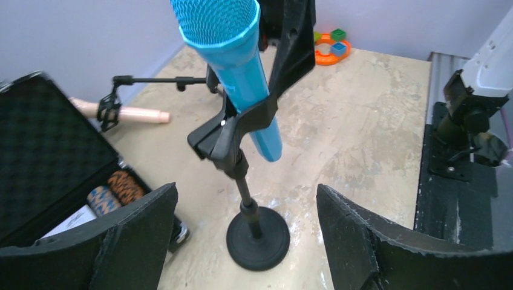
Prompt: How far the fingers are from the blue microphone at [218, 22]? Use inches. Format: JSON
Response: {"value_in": 3.7}

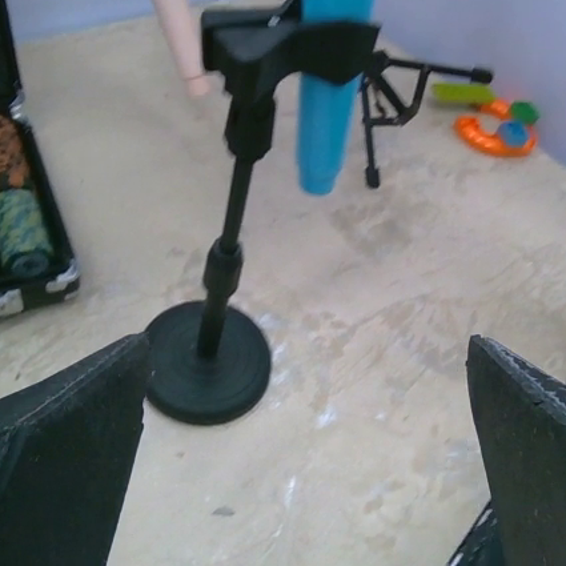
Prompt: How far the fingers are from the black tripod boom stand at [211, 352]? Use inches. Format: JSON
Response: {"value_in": 12.6}

